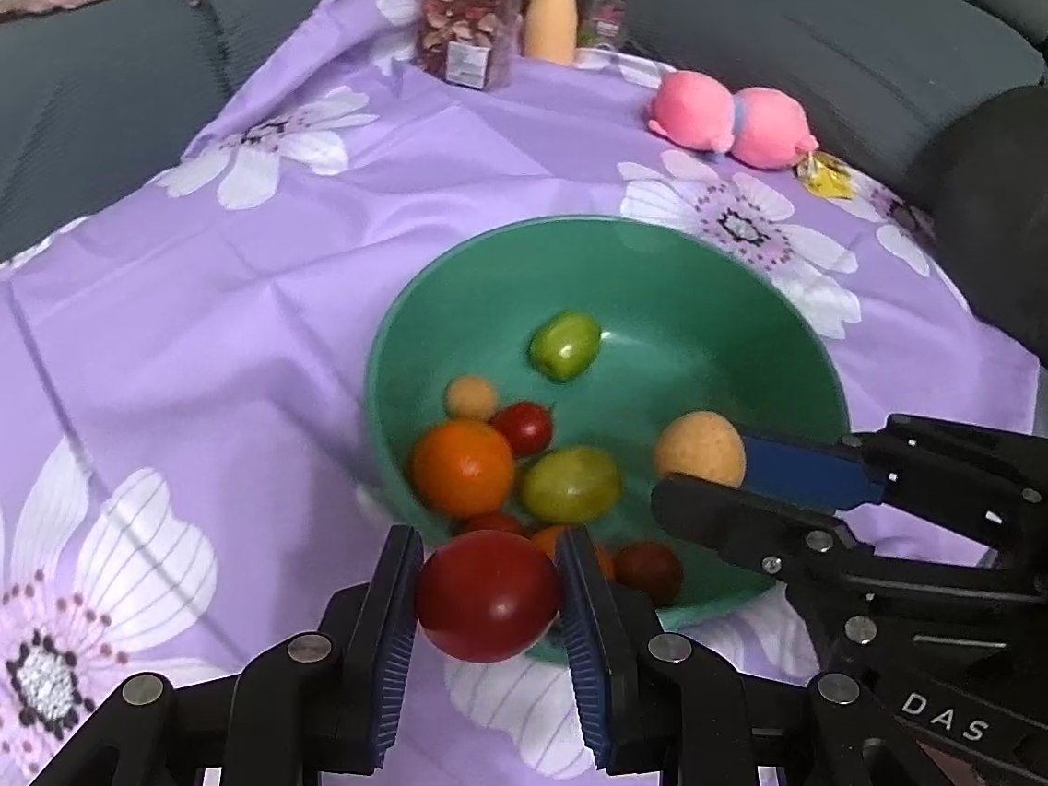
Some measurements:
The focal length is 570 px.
To tow the green bowl at x=773, y=317 further from the centre of the photo, which side of it should the rope be tied to, right or left?
Answer:
right
Suppose the image is mirrored across its horizontal midline. Is the green bowl at x=773, y=317 then left or right of centre?
Answer:
right
